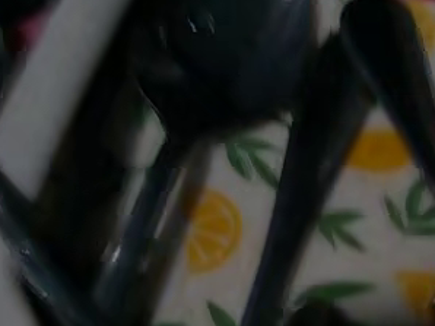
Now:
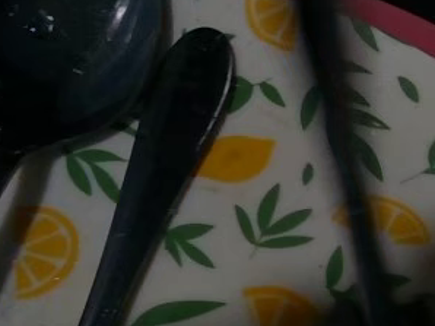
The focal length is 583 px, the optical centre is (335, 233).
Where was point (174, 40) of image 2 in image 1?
[321, 37]
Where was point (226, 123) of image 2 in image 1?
[373, 116]
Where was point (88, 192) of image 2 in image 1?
[247, 177]
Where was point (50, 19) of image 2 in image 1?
[211, 19]
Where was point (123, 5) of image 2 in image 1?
[277, 4]
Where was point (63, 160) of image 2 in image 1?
[223, 147]
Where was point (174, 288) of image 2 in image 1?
[330, 270]
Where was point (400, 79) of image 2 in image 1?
out of view
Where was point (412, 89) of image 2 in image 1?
out of view
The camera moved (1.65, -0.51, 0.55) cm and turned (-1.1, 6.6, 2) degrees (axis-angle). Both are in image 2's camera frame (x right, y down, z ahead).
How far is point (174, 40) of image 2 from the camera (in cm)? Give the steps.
In image 1: (321, 37)
Lens distortion: small
Corrected for the turn = (321, 37) rotated by (1.1, -6.6, -2) degrees = (246, 24)
Parallax in x = 246 - 174 = 72 px
Pixels from centre = 246 - 335 = -89 px
Depth = (focal length * move right - pixels from centre * move ahead) / parallax = (583 * 1.65 - (-89) * 0.55) / 72 = (961.95 - (-48.95)) / 72 = 1010.9 / 72 = 14.0 cm
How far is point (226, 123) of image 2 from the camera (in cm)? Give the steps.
In image 1: (373, 116)
Lens distortion: small
Corrected for the turn = (373, 116) rotated by (1.1, -6.6, -2) degrees = (301, 104)
Parallax in x = 301 - 226 = 75 px
Pixels from centre = 301 - 335 = -34 px
Depth = (focal length * move right - pixels from centre * move ahead) / parallax = (583 * 1.65 - (-34) * 0.55) / 75 = (961.95 - (-18.7)) / 75 = 980.65 / 75 = 13.1 cm
